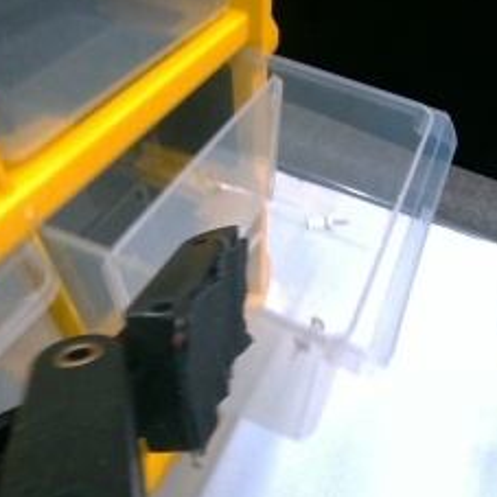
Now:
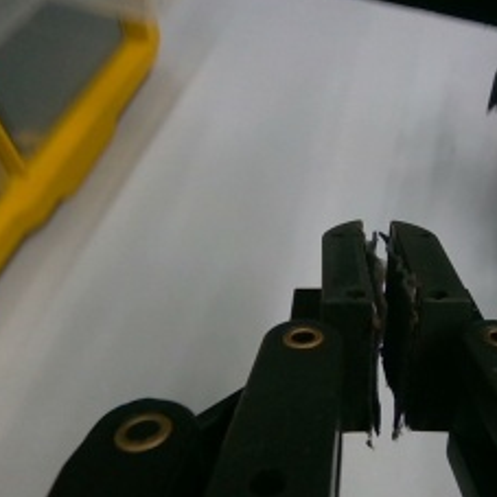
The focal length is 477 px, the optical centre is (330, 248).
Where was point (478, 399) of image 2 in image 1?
on the gripper
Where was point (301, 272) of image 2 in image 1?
out of view
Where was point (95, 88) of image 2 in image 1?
hidden
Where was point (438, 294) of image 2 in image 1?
on the gripper
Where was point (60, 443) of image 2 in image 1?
out of view
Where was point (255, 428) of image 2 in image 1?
on the gripper
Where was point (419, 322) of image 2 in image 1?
on the gripper
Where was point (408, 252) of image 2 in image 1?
on the gripper
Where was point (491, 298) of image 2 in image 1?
out of view
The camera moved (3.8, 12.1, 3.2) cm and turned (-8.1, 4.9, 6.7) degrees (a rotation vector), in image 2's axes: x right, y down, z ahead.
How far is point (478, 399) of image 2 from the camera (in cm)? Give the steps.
Same point in image 1: it moves with the camera, so can't triangulate
Estimated depth ≈ 6.5 cm
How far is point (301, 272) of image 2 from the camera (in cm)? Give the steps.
Same point in image 1: out of view, so can't triangulate
Estimated depth ≈ 24.8 cm
